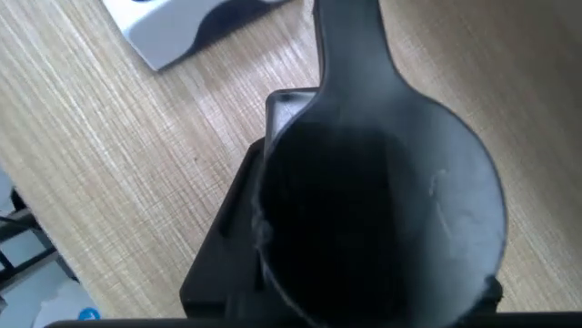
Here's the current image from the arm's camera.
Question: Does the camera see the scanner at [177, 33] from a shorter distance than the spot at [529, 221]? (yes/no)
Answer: Yes

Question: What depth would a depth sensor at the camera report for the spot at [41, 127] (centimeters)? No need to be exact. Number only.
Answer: 17

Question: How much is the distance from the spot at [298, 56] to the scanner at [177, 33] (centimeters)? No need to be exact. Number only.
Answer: 7

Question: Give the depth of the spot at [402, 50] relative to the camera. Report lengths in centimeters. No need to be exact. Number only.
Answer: 19

